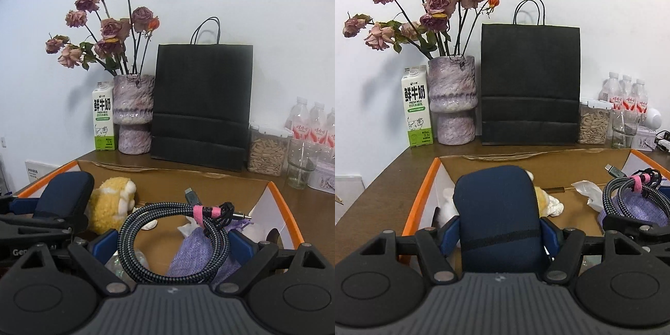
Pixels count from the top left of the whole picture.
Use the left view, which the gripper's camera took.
Query: Between the spot at (303,213) and the white wall plate at (34,172), how far is it (m)? Roughly is fine.
Result: 1.32
Query: Between the spot at (133,260) and the spot at (233,170), how far is it (m)? Roughly is fine.
Result: 0.41
Query: Between the spot at (193,208) and the spot at (31,67), how far is it (m)? Roughly is fine.
Result: 1.15
